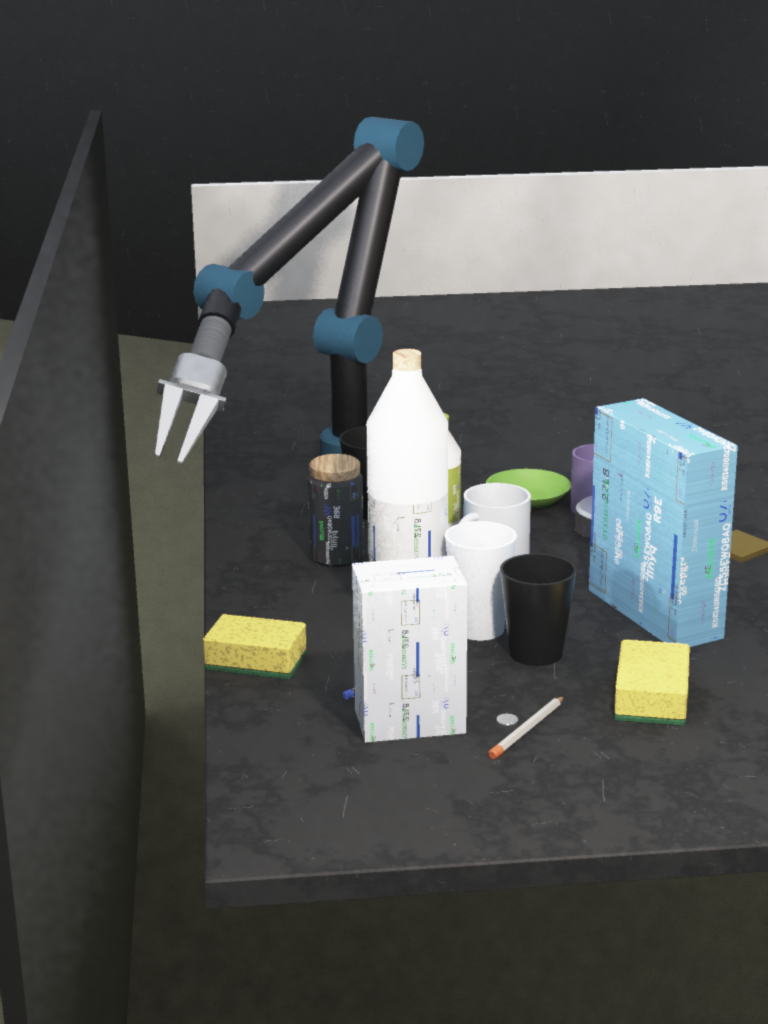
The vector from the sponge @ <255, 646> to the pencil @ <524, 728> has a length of 1ft.
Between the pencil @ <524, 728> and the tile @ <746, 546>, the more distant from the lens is the tile.
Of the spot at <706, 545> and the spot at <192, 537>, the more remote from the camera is the spot at <192, 537>.
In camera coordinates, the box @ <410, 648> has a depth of 5ft.
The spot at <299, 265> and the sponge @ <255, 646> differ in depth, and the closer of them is the sponge @ <255, 646>.
